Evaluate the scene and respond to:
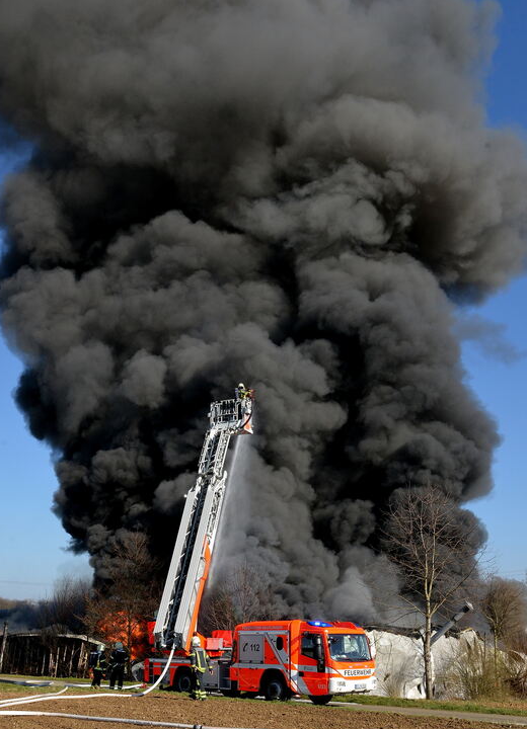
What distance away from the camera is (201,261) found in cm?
3955

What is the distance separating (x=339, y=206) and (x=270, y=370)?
985cm

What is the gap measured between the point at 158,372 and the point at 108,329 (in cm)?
578

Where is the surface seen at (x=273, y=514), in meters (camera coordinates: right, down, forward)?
(0.39, 6.08, 31.56)

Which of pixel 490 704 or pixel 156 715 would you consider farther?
pixel 490 704

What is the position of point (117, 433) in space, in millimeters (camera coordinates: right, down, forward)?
(-6702, 3174, 35577)

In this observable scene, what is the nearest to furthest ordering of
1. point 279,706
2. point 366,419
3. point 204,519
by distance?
1. point 279,706
2. point 204,519
3. point 366,419

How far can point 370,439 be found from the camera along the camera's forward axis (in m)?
34.8

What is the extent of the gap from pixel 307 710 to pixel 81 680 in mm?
12506

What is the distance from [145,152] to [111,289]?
8171 mm

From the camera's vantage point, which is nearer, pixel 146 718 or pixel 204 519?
pixel 146 718

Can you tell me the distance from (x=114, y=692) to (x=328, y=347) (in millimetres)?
21287

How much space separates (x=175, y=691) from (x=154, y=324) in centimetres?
2211

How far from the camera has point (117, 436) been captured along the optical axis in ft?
116

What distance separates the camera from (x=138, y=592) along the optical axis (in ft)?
98.2

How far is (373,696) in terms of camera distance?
20723 mm

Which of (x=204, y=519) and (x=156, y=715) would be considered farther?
(x=204, y=519)

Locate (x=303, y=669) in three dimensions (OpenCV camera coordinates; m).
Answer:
(0.84, 6.46, 16.55)

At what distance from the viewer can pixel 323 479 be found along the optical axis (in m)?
36.8

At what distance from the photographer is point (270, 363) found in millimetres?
33666

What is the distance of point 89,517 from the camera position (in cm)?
3495

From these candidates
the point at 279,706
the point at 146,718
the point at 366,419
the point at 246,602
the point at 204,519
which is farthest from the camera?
the point at 366,419

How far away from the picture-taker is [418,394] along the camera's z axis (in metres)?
34.5
